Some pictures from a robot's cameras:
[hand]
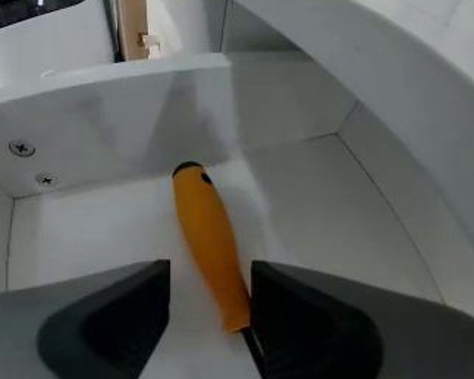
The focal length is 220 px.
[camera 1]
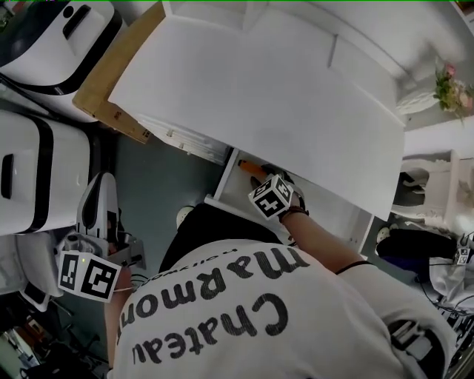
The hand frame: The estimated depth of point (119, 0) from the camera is 37.4 cm.
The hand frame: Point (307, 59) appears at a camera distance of 12.7 cm.
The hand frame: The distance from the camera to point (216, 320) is 12.4 cm.
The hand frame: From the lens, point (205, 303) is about 12.8 cm away.
